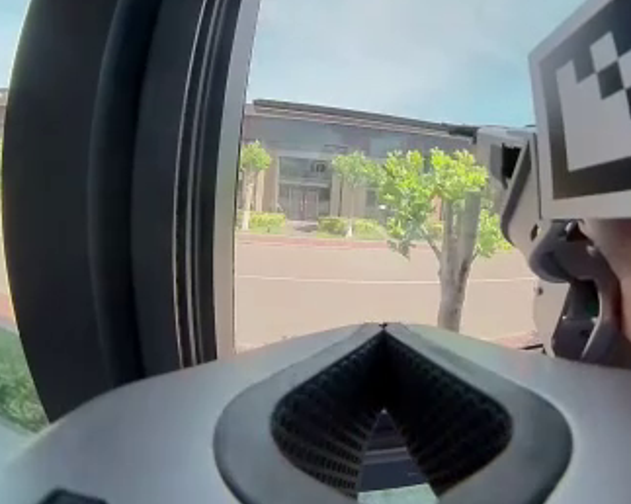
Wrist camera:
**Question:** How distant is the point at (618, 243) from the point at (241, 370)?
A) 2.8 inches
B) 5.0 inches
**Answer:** B)

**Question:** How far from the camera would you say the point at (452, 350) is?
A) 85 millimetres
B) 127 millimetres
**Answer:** A)

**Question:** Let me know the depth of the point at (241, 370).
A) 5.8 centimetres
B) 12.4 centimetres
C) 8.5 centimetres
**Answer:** C)

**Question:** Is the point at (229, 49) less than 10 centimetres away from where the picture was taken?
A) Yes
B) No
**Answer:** B)

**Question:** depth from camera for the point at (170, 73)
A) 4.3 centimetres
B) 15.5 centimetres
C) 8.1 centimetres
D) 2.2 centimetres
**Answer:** B)

